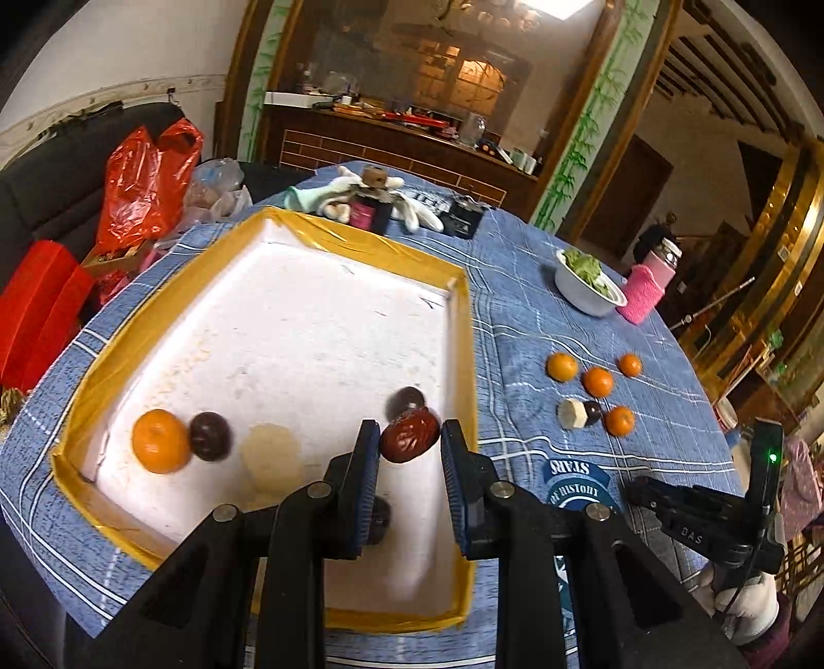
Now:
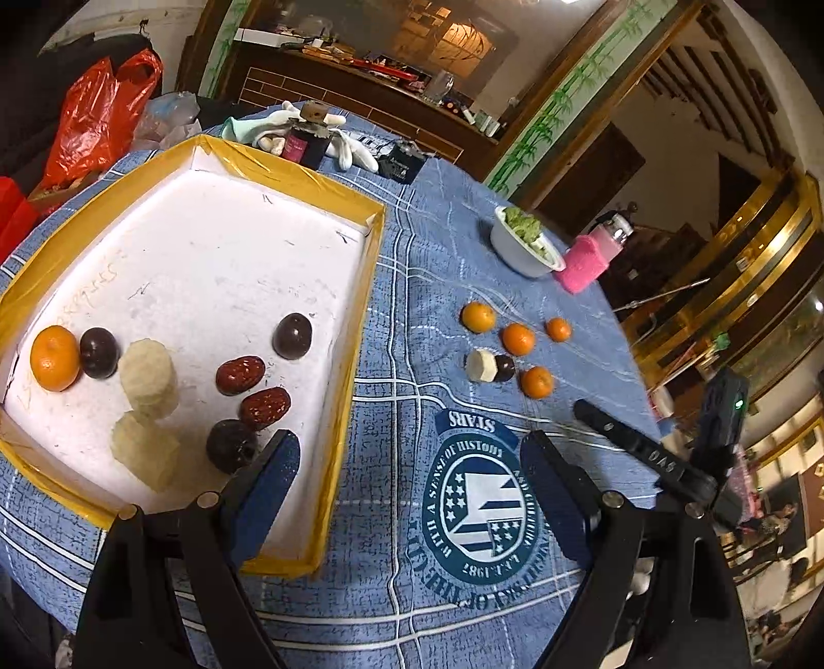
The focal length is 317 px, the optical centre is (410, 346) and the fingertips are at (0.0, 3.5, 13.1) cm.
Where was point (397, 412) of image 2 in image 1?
[510, 469]
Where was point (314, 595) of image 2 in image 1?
[449, 642]
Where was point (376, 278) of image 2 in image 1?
[467, 340]
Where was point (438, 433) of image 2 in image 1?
[544, 482]
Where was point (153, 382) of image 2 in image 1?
[283, 466]
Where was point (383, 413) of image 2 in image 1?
[498, 471]
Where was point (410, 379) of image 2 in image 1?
[516, 436]
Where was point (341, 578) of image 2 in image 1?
[473, 623]
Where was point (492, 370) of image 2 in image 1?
[583, 417]
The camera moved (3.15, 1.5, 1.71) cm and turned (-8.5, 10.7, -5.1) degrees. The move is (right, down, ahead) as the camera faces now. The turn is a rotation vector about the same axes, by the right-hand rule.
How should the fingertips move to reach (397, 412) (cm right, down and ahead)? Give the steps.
In image 1: (510, 469)
Lens distortion: too large to triangulate
Depth by eye ≈ 20.3 cm
Right of the camera = (x - centre x) × depth / focal length = (397 - 410) × 20.3 / 317 = -0.8 cm
Down from the camera = (y - centre y) × depth / focal length = (412 - 346) × 20.3 / 317 = 4.2 cm
Offset = (right, down, depth) - fingertips = (-0.8, 4.2, 20.3) - (0.0, 3.5, 13.1) = (-0.8, 0.7, 7.2) cm
Is that point where the fingertips would close? no
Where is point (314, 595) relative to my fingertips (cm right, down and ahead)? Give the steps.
In image 1: (449, 642)
Lens distortion: too large to triangulate
Depth by eye ≈ 11.4 cm
Right of the camera ≈ -4.7 cm
Down from the camera ≈ 12.2 cm
Offset = (right, down, depth) - fingertips = (-4.7, 12.2, 11.4) - (0.0, 3.5, 13.1) = (-4.7, 8.7, -1.7) cm
Is that point where the fingertips would close? no
